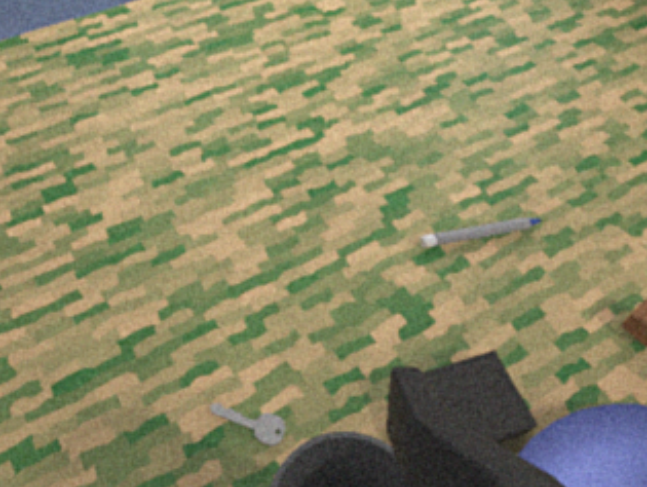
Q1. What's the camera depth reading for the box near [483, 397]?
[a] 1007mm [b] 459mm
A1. b

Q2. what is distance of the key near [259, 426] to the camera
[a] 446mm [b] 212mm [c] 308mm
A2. a

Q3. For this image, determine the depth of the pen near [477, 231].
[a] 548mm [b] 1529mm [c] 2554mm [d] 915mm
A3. a

